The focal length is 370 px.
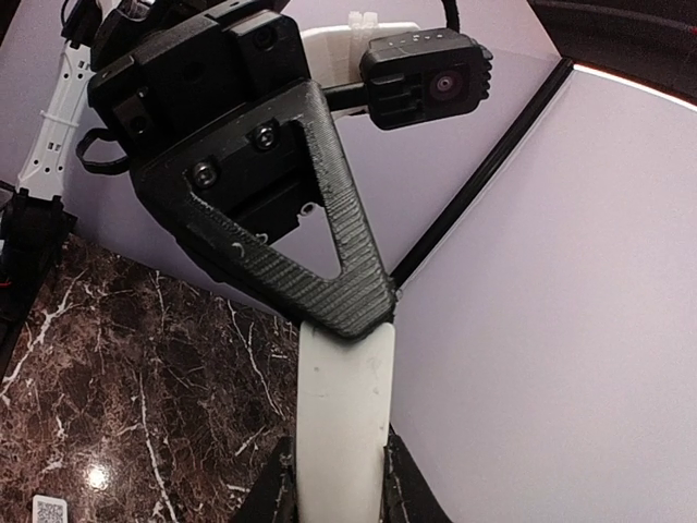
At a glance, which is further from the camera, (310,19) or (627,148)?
(627,148)

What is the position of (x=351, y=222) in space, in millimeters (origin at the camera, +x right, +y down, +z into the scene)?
(3, -10, 94)

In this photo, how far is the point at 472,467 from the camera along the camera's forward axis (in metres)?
0.605

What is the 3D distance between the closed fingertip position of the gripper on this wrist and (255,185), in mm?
83

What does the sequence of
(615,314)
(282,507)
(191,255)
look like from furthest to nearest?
(615,314) > (191,255) > (282,507)

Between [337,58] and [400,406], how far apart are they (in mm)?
788

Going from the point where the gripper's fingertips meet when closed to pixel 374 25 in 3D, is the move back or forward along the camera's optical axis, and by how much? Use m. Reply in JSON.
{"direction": "forward", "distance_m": 0.036}

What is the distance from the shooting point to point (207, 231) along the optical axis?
0.095 metres

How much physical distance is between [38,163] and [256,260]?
433 millimetres

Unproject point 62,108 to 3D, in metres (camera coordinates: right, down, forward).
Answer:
(-0.327, -0.183, 0.333)

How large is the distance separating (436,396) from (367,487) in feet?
2.383

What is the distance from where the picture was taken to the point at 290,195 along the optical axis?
126mm

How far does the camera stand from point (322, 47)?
0.131 meters

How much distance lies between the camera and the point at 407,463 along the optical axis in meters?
0.076

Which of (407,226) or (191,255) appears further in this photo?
(407,226)

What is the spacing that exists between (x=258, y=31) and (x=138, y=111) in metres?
0.044

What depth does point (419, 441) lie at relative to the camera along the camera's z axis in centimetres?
71.5

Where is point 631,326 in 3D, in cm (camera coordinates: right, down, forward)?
(49.6, 10.8, 49.2)

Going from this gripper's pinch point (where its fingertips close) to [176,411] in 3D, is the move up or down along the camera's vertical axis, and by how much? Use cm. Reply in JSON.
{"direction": "down", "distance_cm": 15.1}

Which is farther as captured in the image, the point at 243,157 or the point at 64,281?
the point at 64,281

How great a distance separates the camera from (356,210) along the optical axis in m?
0.095

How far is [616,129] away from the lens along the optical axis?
0.618 meters

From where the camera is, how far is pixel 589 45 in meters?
2.158

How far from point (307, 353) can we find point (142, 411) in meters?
0.441

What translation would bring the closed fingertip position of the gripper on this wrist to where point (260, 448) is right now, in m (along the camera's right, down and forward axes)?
(-0.114, 0.221, 0.401)

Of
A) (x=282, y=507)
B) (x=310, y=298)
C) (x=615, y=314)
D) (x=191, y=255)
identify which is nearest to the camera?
(x=282, y=507)

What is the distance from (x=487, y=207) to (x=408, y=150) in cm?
24.0
